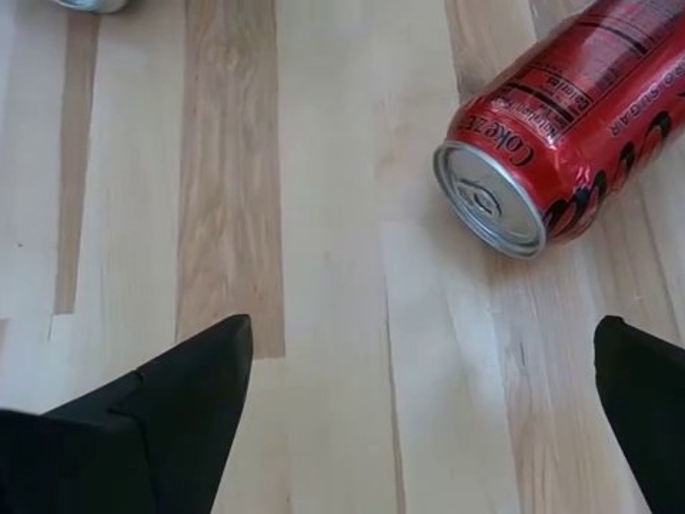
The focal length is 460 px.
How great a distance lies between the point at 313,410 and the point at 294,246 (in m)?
0.069

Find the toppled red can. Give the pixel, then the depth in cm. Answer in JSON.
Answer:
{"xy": [592, 122], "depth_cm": 14.1}

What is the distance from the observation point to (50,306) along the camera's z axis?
8.13 inches

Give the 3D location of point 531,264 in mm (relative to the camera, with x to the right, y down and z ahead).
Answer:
(81, 3, 192)

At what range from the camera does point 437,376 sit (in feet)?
0.601

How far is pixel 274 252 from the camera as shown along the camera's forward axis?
204 millimetres

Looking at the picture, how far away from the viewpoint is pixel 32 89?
237mm

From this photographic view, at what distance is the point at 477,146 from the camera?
0.492ft

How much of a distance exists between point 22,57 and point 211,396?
24.2 cm

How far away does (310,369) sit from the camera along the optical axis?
0.619ft

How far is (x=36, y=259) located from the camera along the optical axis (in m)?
0.213

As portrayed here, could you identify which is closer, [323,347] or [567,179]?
[567,179]

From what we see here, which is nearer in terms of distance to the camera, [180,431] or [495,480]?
[180,431]

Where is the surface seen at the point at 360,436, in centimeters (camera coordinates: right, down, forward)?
(0.7, 7.0, 18.0)

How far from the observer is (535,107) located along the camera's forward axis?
144 mm

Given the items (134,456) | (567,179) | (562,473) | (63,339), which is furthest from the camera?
(63,339)

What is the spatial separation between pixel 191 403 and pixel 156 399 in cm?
1.0
